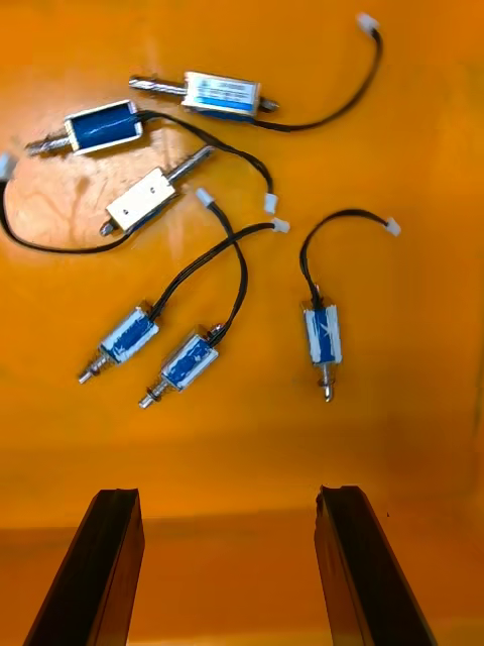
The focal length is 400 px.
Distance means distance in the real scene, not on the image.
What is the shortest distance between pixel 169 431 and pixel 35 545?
0.341 ft

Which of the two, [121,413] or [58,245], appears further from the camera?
[121,413]

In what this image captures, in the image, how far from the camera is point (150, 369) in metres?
0.207

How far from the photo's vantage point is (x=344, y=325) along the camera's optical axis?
7.88 inches

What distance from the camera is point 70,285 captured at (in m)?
0.195

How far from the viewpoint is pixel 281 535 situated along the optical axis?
215 mm

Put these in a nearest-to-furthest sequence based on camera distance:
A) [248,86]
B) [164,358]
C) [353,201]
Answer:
[248,86], [353,201], [164,358]

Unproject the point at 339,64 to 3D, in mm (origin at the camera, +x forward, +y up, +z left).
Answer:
(170, 108, -46)

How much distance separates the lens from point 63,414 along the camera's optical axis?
213 mm

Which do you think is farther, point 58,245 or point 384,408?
point 384,408

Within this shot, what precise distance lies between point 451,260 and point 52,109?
198 millimetres

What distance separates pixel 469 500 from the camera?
22.1 cm

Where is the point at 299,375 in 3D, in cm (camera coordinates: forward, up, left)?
(20.7, -3.3, -3.5)

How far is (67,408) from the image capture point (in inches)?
8.36

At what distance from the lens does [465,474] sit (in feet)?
0.728

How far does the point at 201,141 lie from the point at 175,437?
15.1 cm

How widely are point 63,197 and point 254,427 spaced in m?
0.151

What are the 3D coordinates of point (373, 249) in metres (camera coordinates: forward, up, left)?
(0.190, 0.030, -0.068)

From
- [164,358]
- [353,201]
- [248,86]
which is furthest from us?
[164,358]

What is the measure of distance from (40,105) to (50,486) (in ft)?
0.651

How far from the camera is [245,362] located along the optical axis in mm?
206

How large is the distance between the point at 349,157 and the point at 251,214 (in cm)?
5.1

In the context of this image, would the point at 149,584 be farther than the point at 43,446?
No
